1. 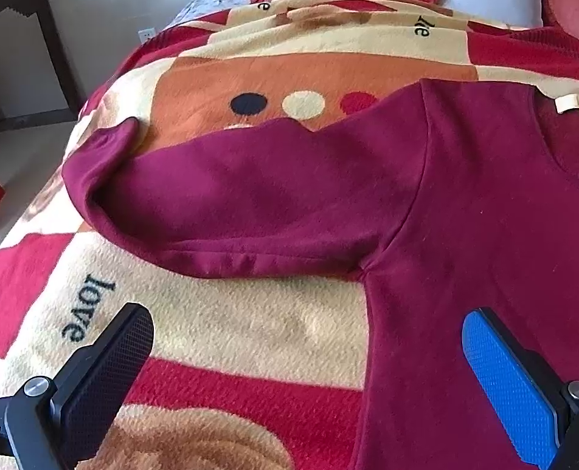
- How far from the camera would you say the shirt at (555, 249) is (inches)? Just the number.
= 9.1
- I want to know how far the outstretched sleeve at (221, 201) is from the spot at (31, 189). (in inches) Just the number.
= 55.6
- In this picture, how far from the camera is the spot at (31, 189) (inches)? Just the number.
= 49.3
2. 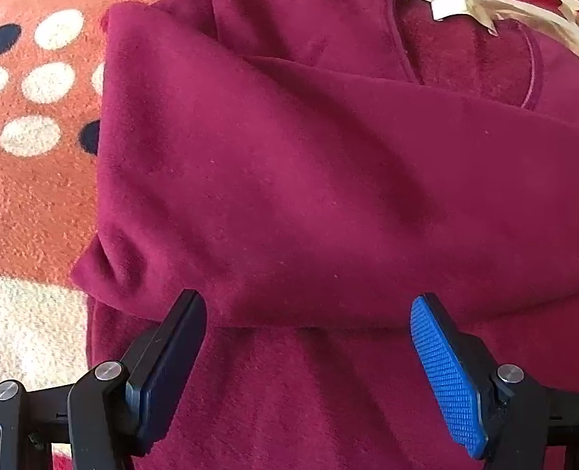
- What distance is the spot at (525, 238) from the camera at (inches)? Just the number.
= 6.6
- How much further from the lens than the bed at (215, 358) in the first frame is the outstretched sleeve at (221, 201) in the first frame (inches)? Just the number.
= 1.6
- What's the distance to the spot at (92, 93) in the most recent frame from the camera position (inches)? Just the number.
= 7.3
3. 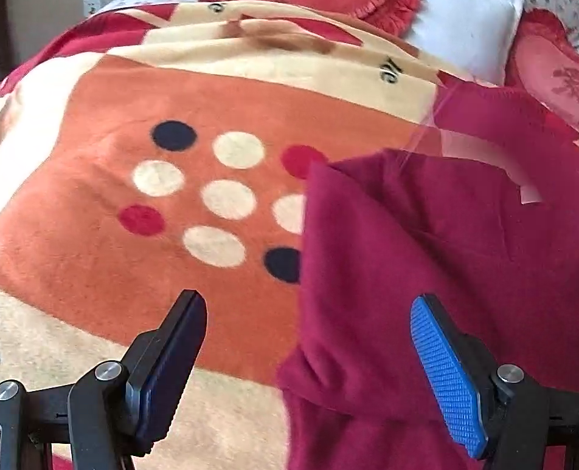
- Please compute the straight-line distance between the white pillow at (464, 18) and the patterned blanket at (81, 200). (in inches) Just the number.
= 30.1
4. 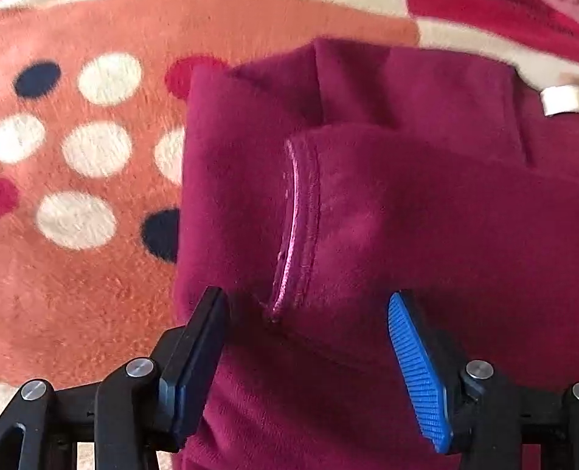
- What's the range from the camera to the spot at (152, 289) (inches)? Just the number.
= 6.0
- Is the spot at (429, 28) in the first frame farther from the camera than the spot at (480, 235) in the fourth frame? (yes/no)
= yes
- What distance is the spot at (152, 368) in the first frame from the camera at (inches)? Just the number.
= 8.5
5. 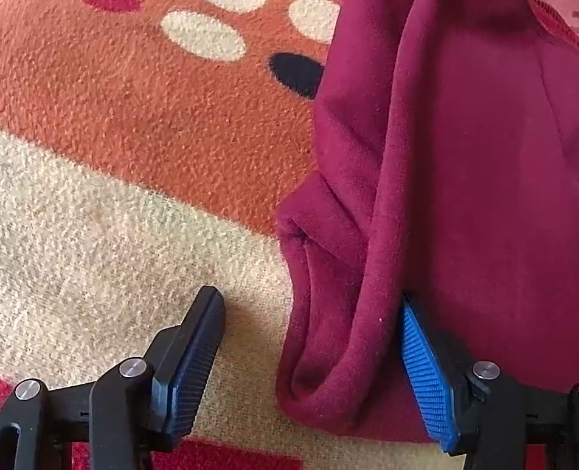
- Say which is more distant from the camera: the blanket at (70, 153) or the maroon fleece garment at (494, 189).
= maroon fleece garment
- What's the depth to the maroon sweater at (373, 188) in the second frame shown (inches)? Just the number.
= 6.5
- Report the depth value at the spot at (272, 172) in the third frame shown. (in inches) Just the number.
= 10.9
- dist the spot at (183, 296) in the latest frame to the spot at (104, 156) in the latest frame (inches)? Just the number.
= 2.3
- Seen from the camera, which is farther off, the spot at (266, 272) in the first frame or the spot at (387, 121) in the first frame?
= spot at (387, 121) in the first frame
